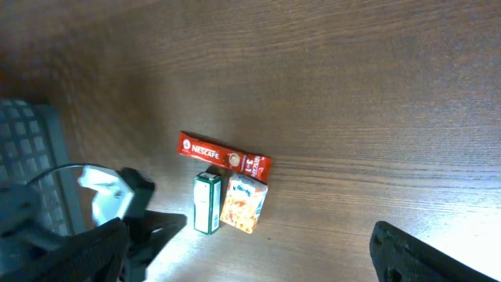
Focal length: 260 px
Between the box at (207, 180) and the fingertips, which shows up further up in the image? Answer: the box at (207, 180)
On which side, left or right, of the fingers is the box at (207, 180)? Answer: left
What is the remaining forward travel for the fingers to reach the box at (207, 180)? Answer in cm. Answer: about 24.0 centimeters
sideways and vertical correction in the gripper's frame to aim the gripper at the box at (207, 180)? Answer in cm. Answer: left: 6.0 centimeters and down: 13.6 centimeters
